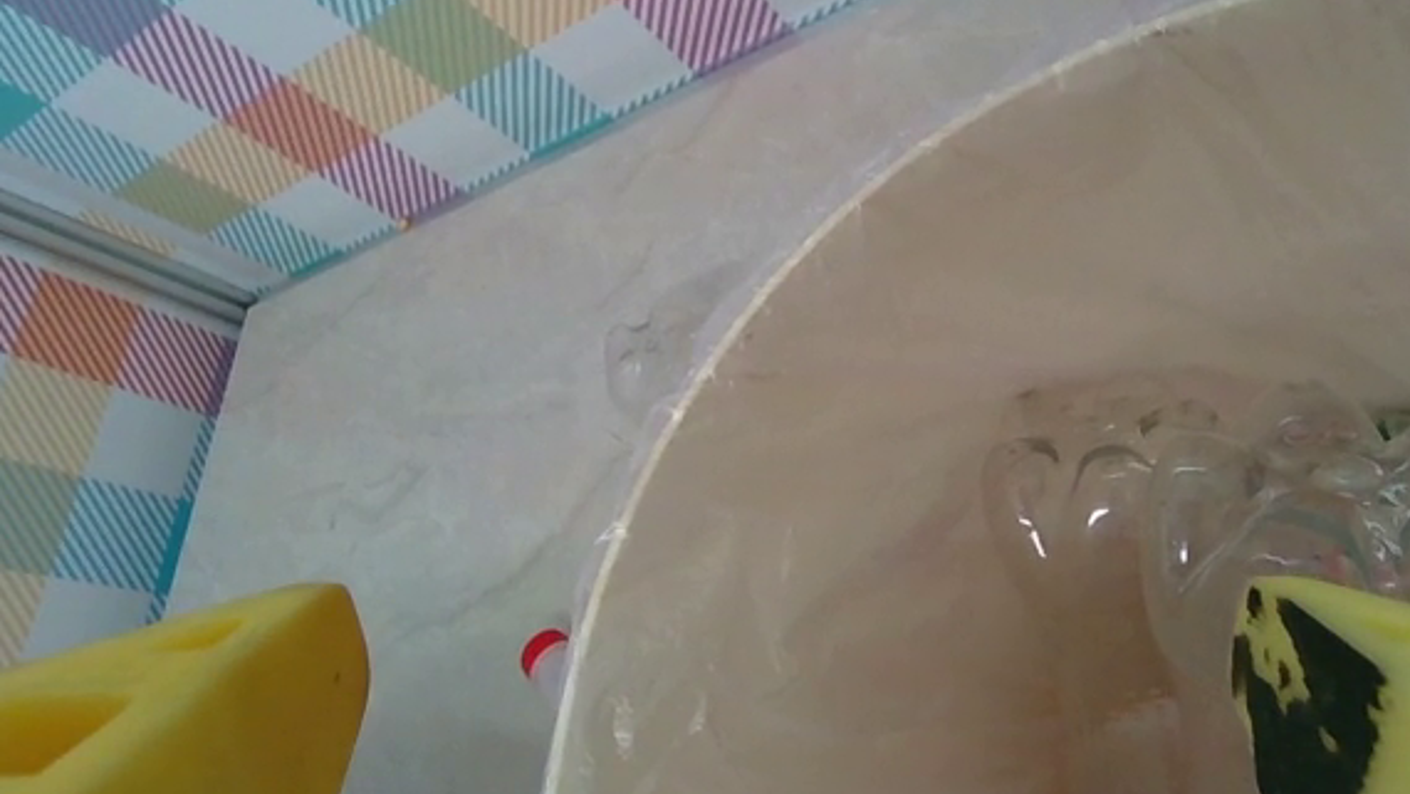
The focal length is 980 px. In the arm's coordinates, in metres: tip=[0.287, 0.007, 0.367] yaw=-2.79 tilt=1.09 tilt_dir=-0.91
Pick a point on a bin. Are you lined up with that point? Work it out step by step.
Bin: at (1299, 176)
Spot straight below the gripper: (1290, 792)
Error right in the picture ≈ 0.058 m
Error up in the picture ≈ 0.098 m
Picture right, in the arm's axes = (cos(yaw), sin(yaw)) = (cos(-2.79), sin(-2.79)) = (-0.939, -0.344)
Picture up, in the arm's axes = (-sin(yaw), cos(yaw)) = (0.344, -0.939)
Move = error right · picture right + error up · picture up = 0.058 · (-0.939, -0.344) + 0.098 · (0.344, -0.939) = (-0.021, -0.112) m
Target = tip + move = (0.287, 0.007) + (-0.021, -0.112) = (0.266, -0.105) m
Length of the move = √((-0.021)² + (-0.112)²) = 0.114 m
Lined up (within 0.02 m)? 0.114 ≥ 0.02, so no
